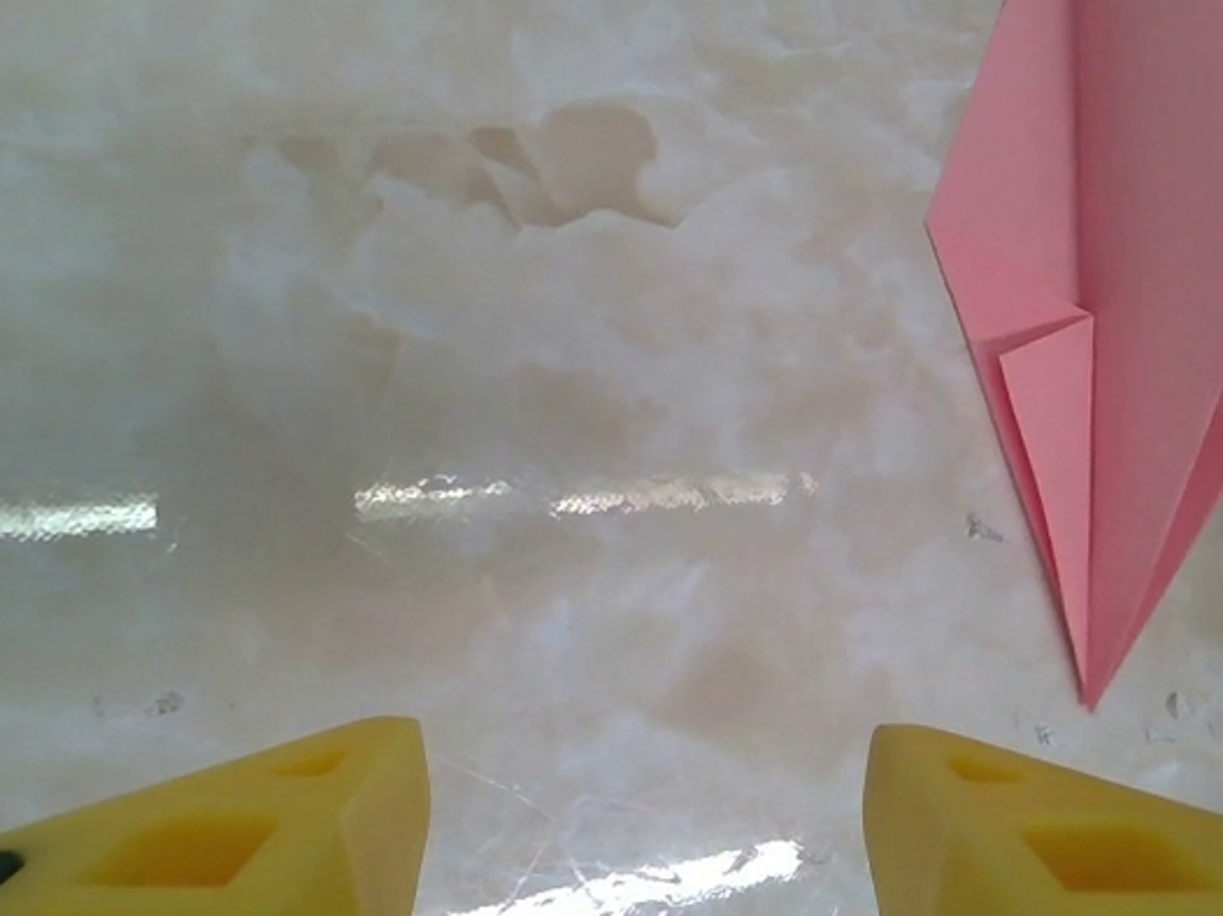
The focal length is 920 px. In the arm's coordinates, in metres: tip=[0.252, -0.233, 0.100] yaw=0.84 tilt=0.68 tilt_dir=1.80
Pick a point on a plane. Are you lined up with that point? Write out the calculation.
Plane: pixel (1145, 263)
Going straight down, the gripper lands at: (448, 643)
Gap right in the image ≈ 0.167 m
Gap up in the image ≈ 0.088 m
Image right, in the arm's axes = (cos(yaw), sin(yaw)) = (cos(0.84), sin(0.84)) = (0.667, 0.745)
Image up, in the arm's axes = (-sin(yaw), cos(yaw)) = (-0.745, 0.667)
Move = gap right × image right + gap up × image up = 0.167 × (0.667, 0.745) + 0.088 × (-0.745, 0.667) = (0.046, 0.183) m
Goal = tip + move = (0.252, -0.233) + (0.046, 0.183) = (0.298, -0.050) m
Distance to move = √(0.046² + 0.183²) = 0.189 m
Lined up (within 0.02 m)? 0.189 ≥ 0.02, so no
